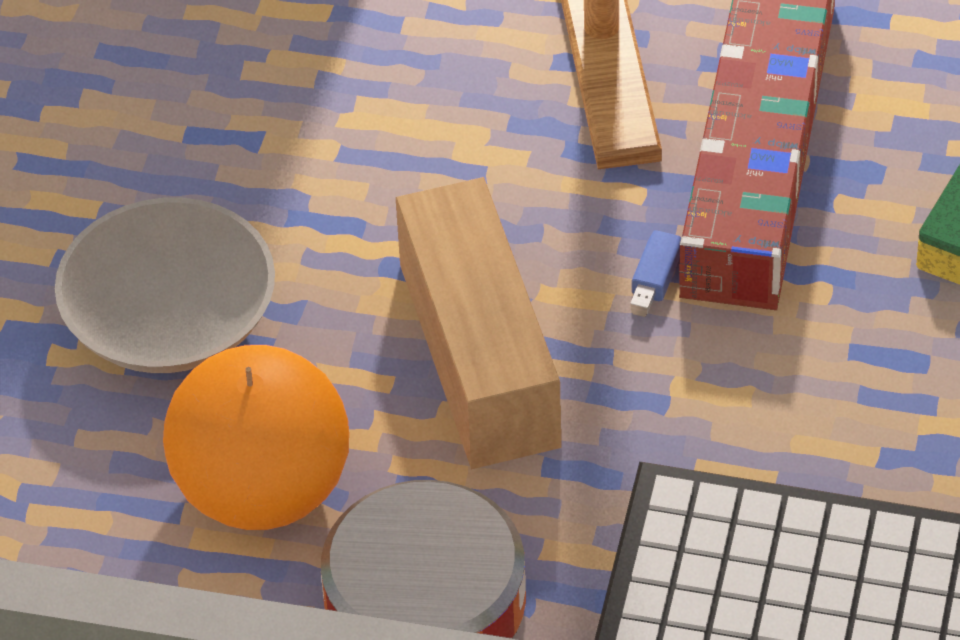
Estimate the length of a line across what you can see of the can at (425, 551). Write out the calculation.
True span ≈ 8.3 cm
Opposite edges: (327, 536), (524, 567)
Apparent span = √((524 − 327)² + (567 − 536)²) = 199 px
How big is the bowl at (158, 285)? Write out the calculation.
True span ≈ 9.7 cm
Opposite edges: (55, 285), (273, 285)
Apparent span = 273 − 55 = 218 px
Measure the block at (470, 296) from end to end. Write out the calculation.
True span ≈ 13.0 cm
Opposite edges: (433, 188), (526, 455)
Apparent span = √((526 − 433)² + (455 − 188)²) = 283 px
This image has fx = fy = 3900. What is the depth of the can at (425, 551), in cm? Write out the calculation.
Distance from the camera = focal length × true span ÷ apparent span = 3900 × 8.3 ÷ 199 = 162.7 cm
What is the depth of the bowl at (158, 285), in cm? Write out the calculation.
Distance from the camera = focal length × true span ÷ apparent span = 3900 × 9.7 ÷ 218 = 173.5 cm
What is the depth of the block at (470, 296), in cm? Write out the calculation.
Distance from the camera = focal length × true span ÷ apparent span = 3900 × 13.0 ÷ 283 = 179.2 cm
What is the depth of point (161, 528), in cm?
167.4
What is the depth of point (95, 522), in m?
1.677
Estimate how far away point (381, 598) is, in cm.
160.5
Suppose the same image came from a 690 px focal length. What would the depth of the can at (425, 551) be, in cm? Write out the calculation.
Distance from the camera = focal length × true span ÷ apparent span = 690 × 8.3 ÷ 199 = 28.8 cm
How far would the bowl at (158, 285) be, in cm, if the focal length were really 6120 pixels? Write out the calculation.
Distance from the camera = focal length × true span ÷ apparent span = 6120 × 9.7 ÷ 218 = 272.3 cm
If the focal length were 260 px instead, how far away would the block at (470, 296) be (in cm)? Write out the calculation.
Distance from the camera = focal length × true span ÷ apparent span = 260 × 13.0 ÷ 283 = 11.9 cm
